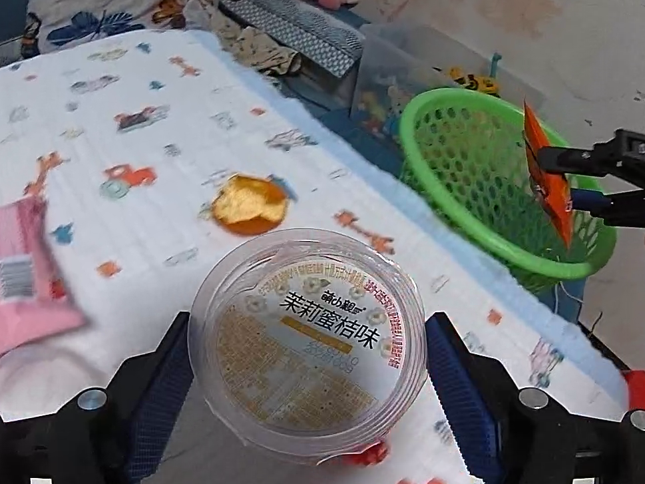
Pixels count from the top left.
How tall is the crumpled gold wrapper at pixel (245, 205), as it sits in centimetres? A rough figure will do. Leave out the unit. 2
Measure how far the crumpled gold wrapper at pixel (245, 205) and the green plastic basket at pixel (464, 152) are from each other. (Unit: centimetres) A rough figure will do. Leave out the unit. 36
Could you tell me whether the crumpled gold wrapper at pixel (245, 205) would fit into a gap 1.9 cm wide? Nope
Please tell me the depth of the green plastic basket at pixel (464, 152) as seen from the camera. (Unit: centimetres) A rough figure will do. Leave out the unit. 52
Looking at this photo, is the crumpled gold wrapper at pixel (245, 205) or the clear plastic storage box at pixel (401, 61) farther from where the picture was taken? clear plastic storage box
